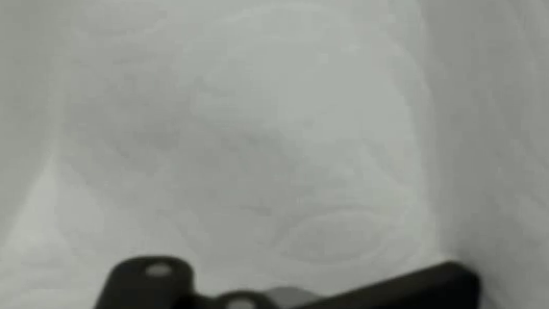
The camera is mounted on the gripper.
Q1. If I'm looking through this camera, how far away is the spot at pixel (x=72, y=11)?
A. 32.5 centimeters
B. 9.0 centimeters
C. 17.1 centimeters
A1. C

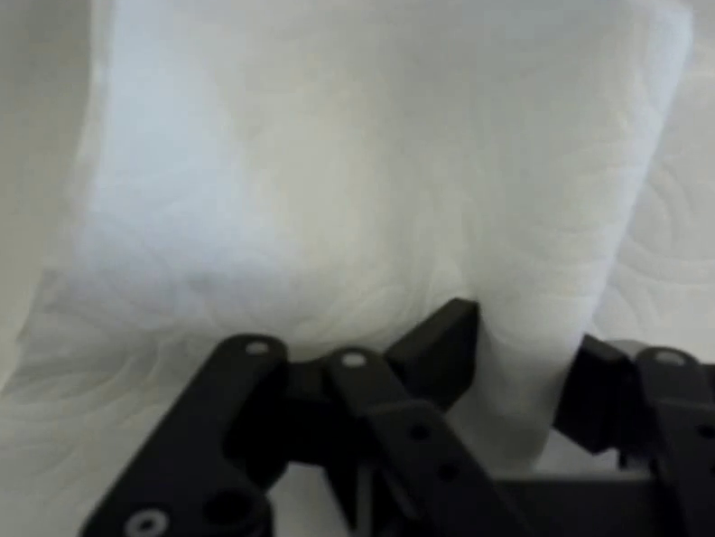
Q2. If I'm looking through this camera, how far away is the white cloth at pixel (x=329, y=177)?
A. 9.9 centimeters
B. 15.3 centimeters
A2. B

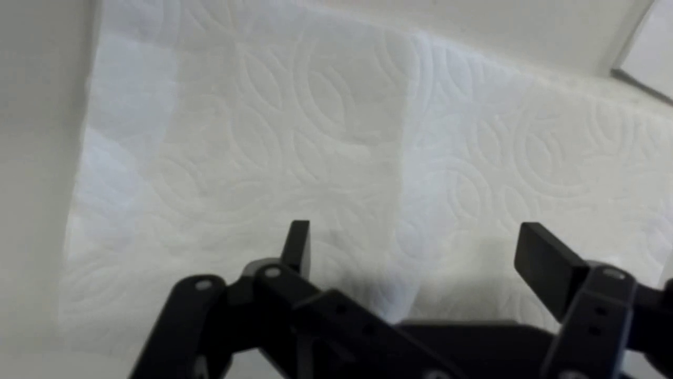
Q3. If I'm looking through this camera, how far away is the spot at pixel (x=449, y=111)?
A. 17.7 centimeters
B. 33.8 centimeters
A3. A

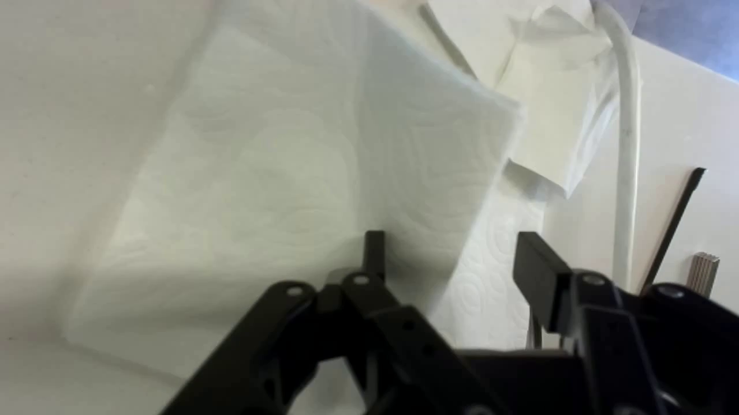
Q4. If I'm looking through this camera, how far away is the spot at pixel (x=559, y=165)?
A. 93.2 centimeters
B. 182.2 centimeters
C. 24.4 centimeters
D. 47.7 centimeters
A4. C

